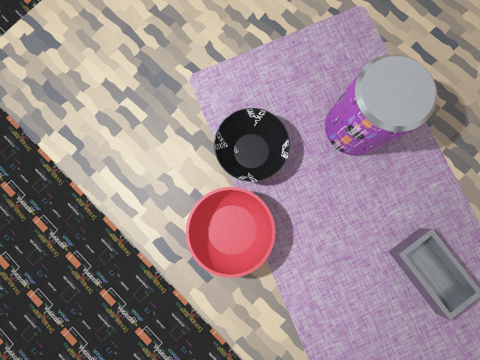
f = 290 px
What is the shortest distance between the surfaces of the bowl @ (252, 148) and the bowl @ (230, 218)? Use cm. 0.9 cm
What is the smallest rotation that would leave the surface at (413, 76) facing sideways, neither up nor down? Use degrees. 90°
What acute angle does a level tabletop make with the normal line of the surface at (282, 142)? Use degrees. 29°
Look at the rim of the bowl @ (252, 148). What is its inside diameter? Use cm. 8.3 cm
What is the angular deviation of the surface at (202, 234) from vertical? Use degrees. 38°
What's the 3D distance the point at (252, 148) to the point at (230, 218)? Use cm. 9.0 cm
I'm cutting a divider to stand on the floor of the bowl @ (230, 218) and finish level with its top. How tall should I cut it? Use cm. 4.2 cm
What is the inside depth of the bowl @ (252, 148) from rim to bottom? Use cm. 3.4 cm
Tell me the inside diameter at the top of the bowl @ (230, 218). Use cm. 8.9 cm
